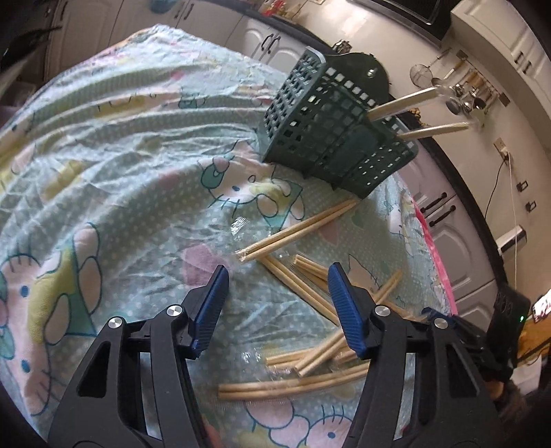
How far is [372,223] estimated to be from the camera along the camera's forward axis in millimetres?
273

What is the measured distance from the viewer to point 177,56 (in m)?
0.269

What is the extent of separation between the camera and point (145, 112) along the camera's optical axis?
159 mm

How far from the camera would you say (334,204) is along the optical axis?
0.786 ft

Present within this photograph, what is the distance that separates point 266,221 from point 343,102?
12.9 centimetres

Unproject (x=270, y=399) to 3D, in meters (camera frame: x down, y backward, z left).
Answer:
(0.105, -0.091, 0.003)

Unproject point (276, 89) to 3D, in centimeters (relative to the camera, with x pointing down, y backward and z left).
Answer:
(-27.1, -38.2, -0.2)

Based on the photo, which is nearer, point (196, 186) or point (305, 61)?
point (196, 186)

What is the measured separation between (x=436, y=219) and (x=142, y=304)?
0.859 m

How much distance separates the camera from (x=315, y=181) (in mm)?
248

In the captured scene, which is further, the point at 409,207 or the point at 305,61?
the point at 409,207

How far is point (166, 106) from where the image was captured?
178mm

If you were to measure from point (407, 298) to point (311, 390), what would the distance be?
7.52 inches

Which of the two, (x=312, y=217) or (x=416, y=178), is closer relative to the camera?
(x=312, y=217)

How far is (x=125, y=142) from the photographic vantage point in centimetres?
13.2

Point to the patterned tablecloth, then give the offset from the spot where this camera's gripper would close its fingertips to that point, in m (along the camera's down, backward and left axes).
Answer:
(137, 192), offset (-0.051, 0.024, 0.081)

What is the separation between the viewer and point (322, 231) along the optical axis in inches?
7.92

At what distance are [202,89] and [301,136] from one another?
0.156 meters

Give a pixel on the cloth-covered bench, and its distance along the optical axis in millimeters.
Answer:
(103, 165), 110 millimeters
